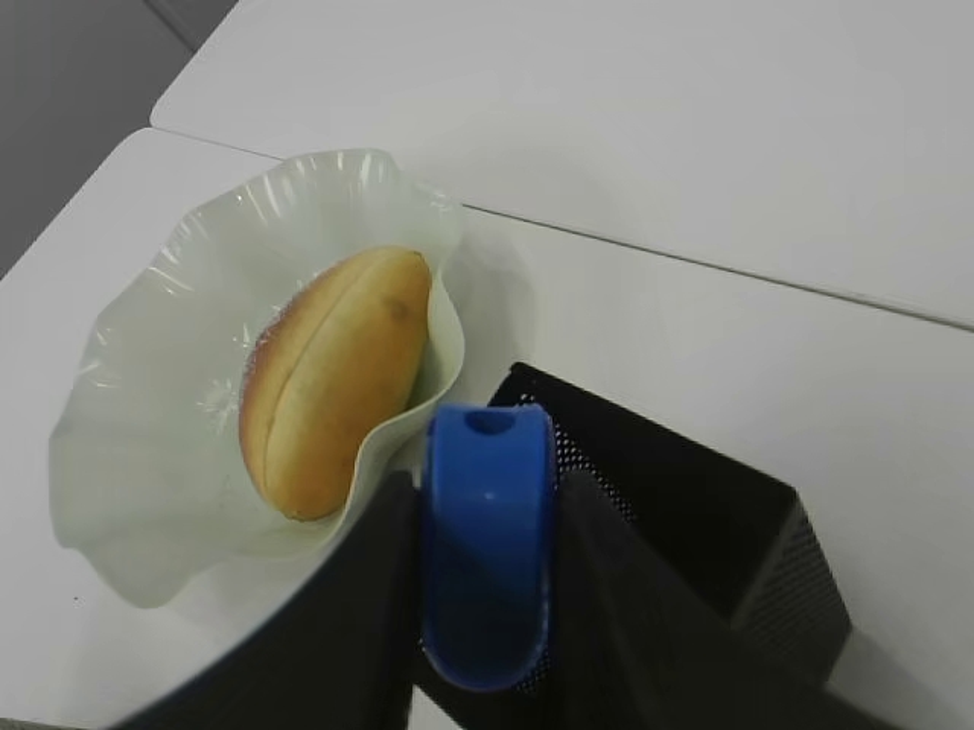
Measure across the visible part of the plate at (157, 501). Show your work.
True size ≈ 21.1 cm
Opposite edges: (103, 580), (408, 178)
Size in pixels = sqrt((408 - 103)^2 + (580 - 178)^2) = 505 px
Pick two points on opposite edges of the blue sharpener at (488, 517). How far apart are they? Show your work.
True size ≈ 4.1 cm
Opposite edges: (488, 408), (488, 691)
Size in pixels = 691 - 408 = 283 px
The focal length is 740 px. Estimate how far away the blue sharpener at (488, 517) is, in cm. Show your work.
Depth = focal length * true size / size in pixels = 740 * 4.1 / 283 = 10.7 cm
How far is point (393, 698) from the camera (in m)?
0.08
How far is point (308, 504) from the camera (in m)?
0.28
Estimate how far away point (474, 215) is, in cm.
38.6
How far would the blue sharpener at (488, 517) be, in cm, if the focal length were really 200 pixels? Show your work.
Depth = focal length * true size / size in pixels = 200 * 4.1 / 283 = 2.9 cm
